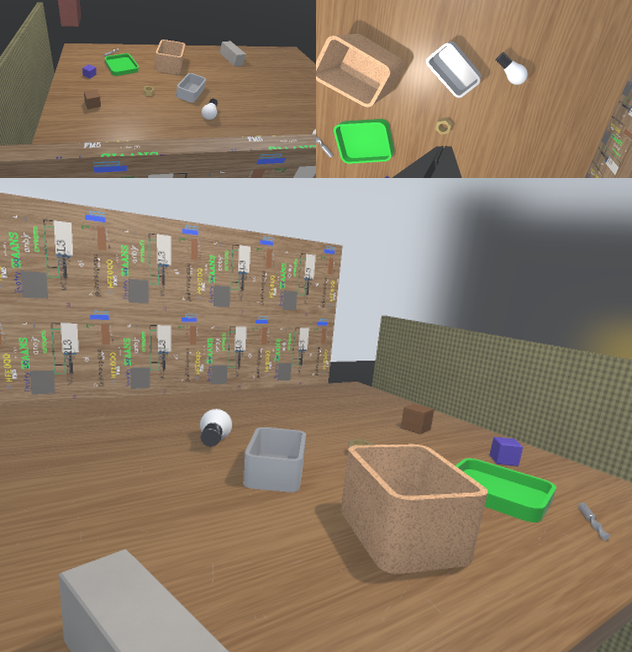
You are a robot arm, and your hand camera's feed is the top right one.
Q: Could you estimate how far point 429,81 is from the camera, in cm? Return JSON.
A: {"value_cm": 48.9}
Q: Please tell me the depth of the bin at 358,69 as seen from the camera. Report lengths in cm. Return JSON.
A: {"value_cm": 49.1}
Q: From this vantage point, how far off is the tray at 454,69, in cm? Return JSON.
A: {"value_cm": 47.2}
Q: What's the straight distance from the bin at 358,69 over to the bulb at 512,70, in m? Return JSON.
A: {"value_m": 0.331}
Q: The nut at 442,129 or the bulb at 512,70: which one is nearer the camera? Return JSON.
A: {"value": "bulb"}
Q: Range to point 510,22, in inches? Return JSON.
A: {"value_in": 17.1}
